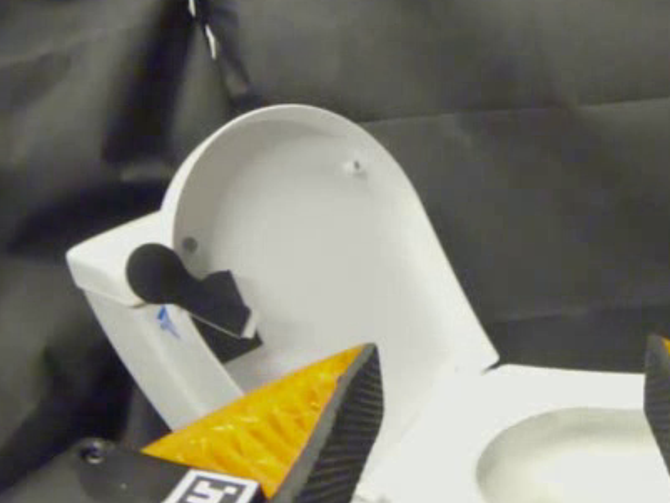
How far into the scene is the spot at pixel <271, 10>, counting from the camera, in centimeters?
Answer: 75.8cm
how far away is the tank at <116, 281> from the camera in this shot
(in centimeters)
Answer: 38.7cm
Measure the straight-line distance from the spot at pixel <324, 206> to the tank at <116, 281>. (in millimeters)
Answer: 251mm
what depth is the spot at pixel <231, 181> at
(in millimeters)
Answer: 470mm
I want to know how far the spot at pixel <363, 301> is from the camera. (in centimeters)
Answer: 60.0cm
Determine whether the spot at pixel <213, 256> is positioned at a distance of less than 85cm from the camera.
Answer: yes
